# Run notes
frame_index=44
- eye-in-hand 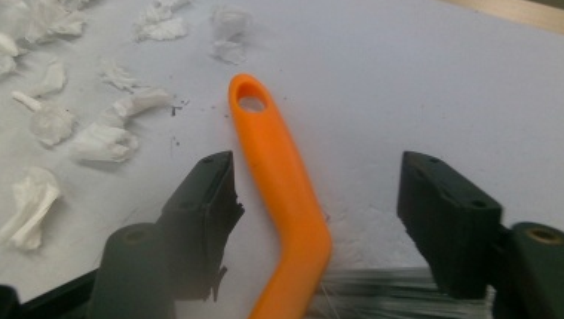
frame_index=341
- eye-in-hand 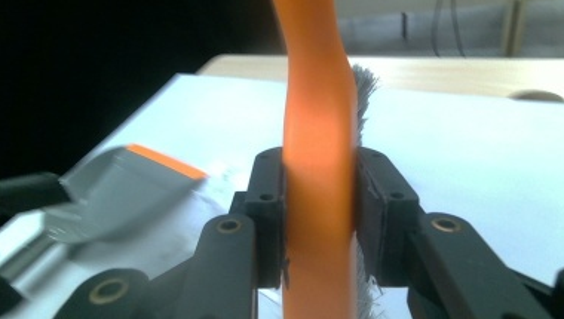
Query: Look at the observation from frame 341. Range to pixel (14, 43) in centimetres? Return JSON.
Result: {"estimate_cm": 91}
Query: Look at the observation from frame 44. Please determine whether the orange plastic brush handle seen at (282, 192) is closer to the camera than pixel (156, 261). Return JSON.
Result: {"estimate": false}
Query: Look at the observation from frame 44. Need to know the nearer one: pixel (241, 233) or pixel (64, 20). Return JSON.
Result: {"estimate": "pixel (241, 233)"}
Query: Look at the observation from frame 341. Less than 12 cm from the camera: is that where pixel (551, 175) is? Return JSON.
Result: {"estimate": false}
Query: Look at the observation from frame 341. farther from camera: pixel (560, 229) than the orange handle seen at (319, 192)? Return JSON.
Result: {"estimate": true}
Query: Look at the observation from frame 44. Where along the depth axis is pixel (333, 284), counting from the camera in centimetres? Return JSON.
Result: {"estimate_cm": 12}
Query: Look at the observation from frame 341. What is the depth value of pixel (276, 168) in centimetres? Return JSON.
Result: {"estimate_cm": 9}
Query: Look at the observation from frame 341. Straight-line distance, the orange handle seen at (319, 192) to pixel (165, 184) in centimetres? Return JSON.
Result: {"estimate_cm": 34}
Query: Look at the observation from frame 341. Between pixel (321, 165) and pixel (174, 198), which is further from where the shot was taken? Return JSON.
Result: {"estimate": "pixel (174, 198)"}
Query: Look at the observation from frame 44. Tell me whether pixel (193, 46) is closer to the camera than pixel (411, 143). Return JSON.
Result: {"estimate": false}
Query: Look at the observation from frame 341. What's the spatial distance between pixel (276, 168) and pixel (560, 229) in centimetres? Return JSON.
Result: {"estimate_cm": 24}
